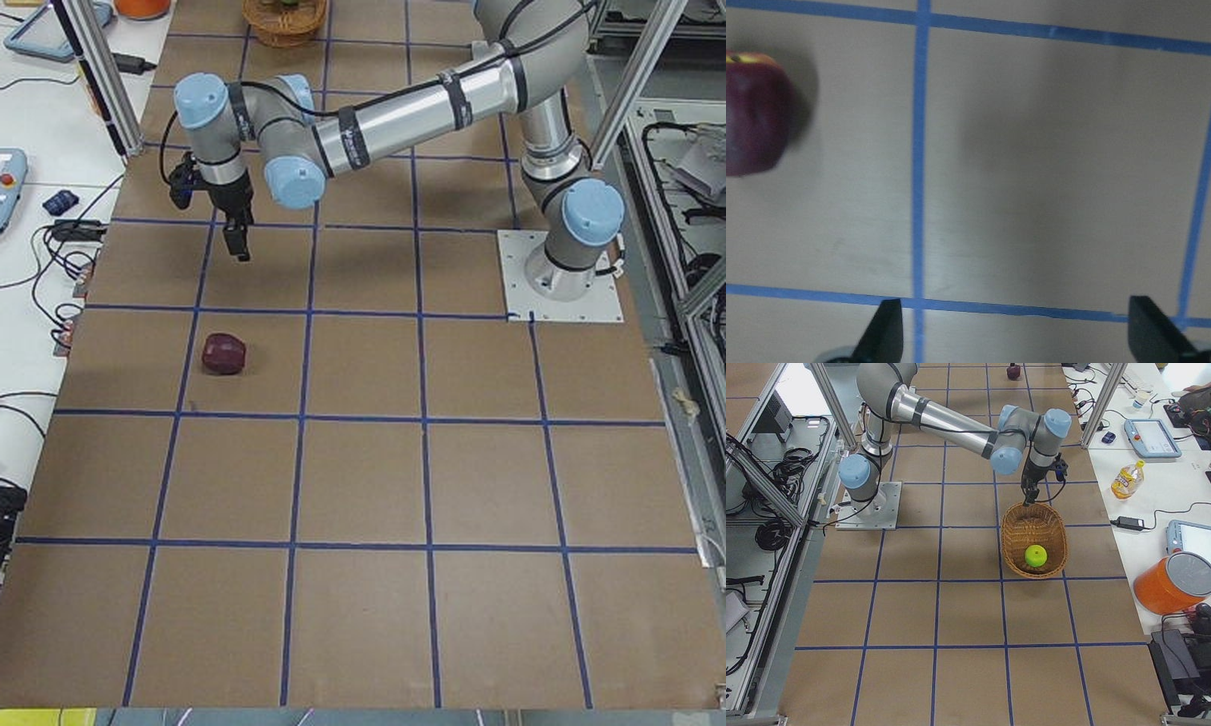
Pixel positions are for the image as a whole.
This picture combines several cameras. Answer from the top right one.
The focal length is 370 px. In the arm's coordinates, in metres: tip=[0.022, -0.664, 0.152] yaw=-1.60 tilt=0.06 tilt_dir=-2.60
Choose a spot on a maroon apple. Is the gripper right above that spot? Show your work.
Maroon apple: pixel (754, 111)
Going straight down, the gripper lands at: (993, 209)
Gap right in the picture ≈ -0.157 m
Gap up in the picture ≈ 0.086 m
Picture right, in the arm's axes = (cos(yaw), sin(yaw)) = (cos(-1.60), sin(-1.60)) = (-0.029, -1.000)
Picture up, in the arm's axes = (-sin(yaw), cos(yaw)) = (1.000, -0.029)
Move = gap right × picture right + gap up × picture up = -0.157 × (-0.029, -1.000) + 0.086 × (1.000, -0.029) = (0.091, 0.155) m
New position = tip + move = (0.022, -0.664) + (0.091, 0.155) = (0.113, -0.509) m
Length of the move = √(0.091² + 0.155²) = 0.180 m
Lined up (within 0.02 m)? 0.180 ≥ 0.02, so no
